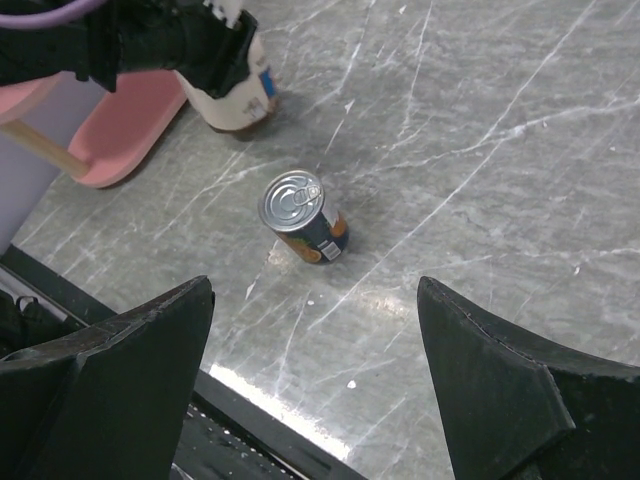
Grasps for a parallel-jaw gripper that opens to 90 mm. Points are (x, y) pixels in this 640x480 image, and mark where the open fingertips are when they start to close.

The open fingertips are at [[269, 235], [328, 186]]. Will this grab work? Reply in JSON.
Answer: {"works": true}

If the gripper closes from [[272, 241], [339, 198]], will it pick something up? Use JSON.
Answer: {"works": true}

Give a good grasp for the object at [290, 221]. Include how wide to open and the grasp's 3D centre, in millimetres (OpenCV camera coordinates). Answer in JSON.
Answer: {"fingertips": [[270, 239], [332, 187]], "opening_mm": 90, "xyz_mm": [-29, -27, 439]}

